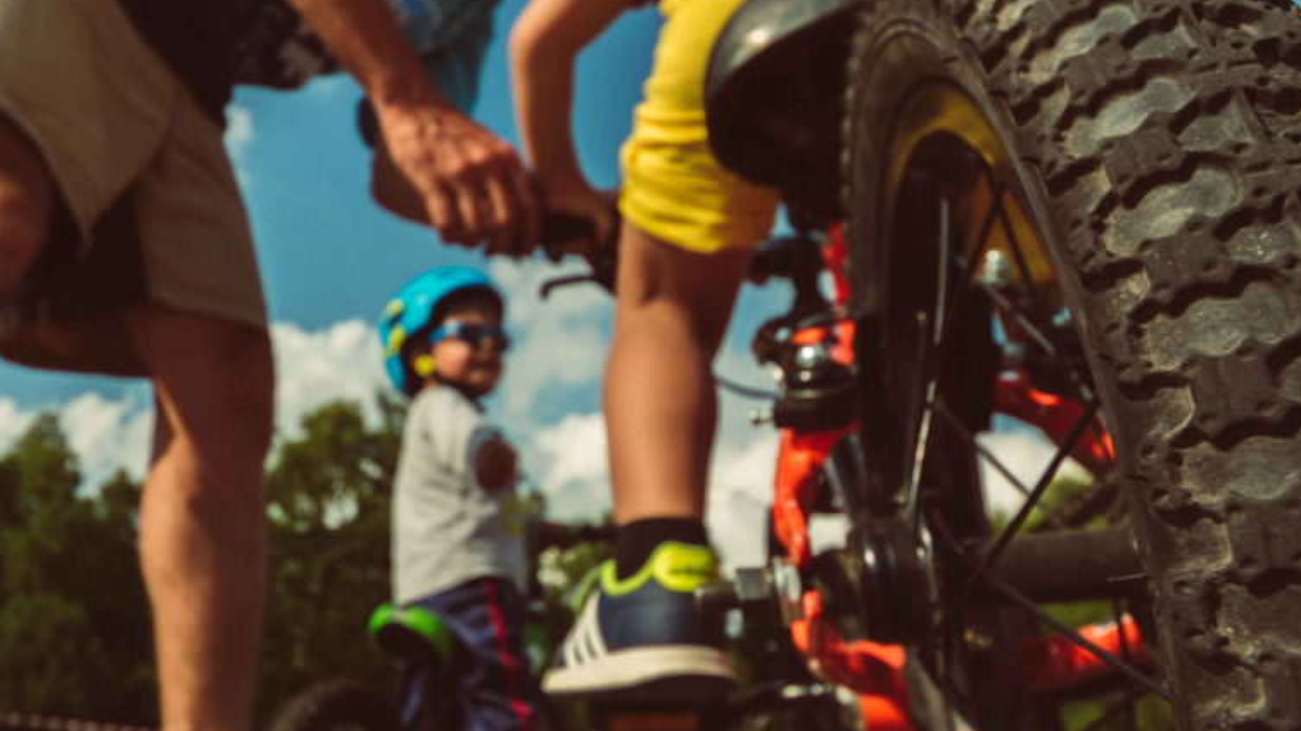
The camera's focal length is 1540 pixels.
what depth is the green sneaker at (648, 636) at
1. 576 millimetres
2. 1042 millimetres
2. 1042 millimetres
